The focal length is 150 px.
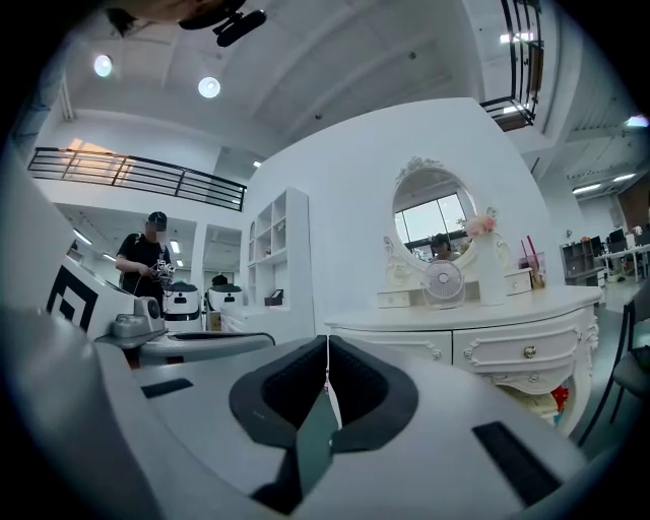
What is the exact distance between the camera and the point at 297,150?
6.010ft

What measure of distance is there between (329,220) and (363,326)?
3.120 feet

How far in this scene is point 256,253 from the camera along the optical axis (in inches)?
66.51

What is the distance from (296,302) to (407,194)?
111.5cm

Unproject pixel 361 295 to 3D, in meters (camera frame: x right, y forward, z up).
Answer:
(0.232, 0.997, -0.241)

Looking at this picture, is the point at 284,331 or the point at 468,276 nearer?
the point at 468,276

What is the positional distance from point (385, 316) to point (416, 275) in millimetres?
348

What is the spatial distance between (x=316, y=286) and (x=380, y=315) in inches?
30.66

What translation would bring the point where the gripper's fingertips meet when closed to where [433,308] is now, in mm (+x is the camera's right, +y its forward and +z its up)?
(406, 385, -131)

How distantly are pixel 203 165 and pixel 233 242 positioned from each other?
7.773ft

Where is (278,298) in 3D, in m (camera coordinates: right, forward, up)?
(-0.513, 1.590, -0.422)

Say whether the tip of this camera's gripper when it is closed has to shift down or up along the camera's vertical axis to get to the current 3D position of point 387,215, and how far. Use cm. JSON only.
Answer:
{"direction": "up", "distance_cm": 32.2}

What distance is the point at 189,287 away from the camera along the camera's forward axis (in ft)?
5.53

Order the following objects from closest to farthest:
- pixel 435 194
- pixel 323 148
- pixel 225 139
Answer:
pixel 435 194 < pixel 323 148 < pixel 225 139

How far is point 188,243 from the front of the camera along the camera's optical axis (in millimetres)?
3316

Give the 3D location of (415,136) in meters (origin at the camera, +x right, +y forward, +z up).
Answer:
(0.613, 0.794, 0.840)

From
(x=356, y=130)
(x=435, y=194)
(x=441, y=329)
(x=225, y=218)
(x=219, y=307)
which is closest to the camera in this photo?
(x=441, y=329)

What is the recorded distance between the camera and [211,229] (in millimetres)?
2868

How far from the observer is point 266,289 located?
1.69m

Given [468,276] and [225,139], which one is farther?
[225,139]

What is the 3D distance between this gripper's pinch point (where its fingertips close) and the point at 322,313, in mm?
1189

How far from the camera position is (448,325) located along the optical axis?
13.12 inches

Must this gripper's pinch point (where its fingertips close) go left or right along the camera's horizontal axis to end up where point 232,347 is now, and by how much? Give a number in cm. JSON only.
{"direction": "left", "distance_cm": 6.0}

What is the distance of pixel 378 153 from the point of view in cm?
98.9

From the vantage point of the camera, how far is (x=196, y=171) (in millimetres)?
2735

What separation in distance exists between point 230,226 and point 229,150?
3.05m

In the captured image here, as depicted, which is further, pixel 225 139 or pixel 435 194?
pixel 225 139
